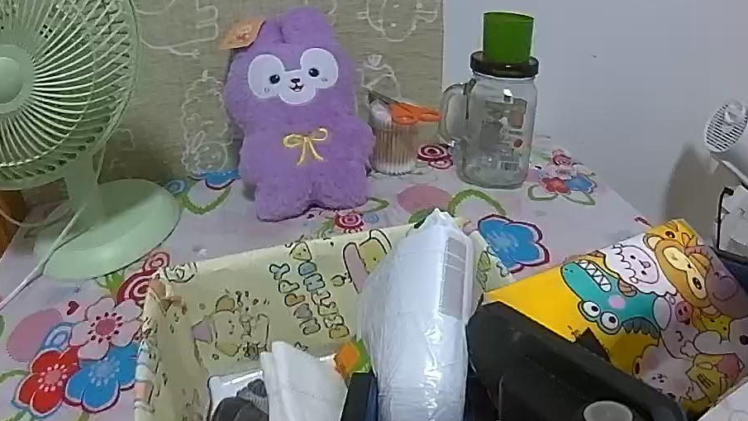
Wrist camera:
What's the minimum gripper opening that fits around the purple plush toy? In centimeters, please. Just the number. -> 12.0
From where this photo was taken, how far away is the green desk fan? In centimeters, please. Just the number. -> 25.3
